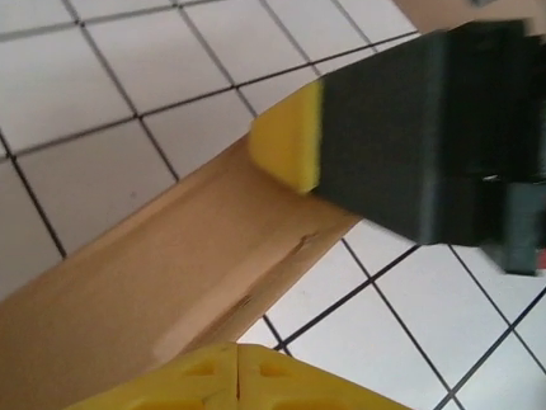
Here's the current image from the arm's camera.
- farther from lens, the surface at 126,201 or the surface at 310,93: The surface at 126,201.
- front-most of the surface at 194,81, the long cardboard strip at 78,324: The long cardboard strip at 78,324.
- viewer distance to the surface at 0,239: 29.4 centimetres.
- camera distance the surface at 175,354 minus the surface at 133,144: -21.7 centimetres.
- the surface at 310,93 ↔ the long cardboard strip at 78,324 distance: 9.7 centimetres.
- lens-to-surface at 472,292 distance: 45.1 centimetres.
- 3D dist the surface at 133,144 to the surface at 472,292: 31.2 centimetres.
